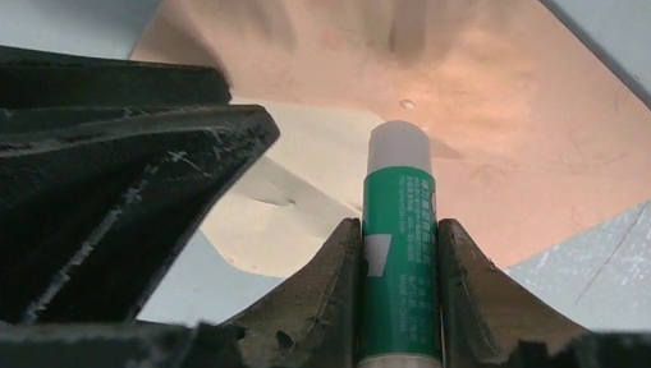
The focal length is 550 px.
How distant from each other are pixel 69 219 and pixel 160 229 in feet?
0.080

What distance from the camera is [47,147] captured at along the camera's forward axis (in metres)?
0.120

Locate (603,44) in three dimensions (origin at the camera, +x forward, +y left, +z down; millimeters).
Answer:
(142, -77, -39)

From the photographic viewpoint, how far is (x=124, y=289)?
0.489 feet

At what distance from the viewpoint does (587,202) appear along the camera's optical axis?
0.613ft

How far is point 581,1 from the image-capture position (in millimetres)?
135

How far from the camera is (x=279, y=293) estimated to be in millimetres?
96

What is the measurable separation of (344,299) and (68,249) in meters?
0.072

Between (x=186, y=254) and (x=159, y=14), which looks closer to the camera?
(x=159, y=14)

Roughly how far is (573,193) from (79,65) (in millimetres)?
159

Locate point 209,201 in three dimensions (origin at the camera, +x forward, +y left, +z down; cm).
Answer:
(16.2, 3.2, 0.5)

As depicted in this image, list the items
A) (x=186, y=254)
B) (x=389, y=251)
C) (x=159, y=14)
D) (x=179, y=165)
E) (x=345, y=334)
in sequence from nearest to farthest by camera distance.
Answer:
(x=345, y=334) → (x=389, y=251) → (x=179, y=165) → (x=159, y=14) → (x=186, y=254)

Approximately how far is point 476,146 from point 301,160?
2.55 inches

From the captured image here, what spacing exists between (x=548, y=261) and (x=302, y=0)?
0.142 meters

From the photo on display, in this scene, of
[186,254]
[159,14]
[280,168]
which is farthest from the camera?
[186,254]

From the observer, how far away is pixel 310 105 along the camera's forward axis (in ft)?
0.607

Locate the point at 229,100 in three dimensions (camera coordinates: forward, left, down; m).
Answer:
(0.188, 0.031, -0.028)

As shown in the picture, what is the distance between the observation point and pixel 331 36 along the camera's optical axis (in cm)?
16.3

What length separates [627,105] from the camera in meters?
0.153

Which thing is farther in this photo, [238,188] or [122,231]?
[238,188]

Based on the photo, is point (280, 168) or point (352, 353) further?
point (280, 168)

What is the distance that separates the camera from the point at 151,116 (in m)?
0.140

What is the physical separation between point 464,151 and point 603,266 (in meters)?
0.083
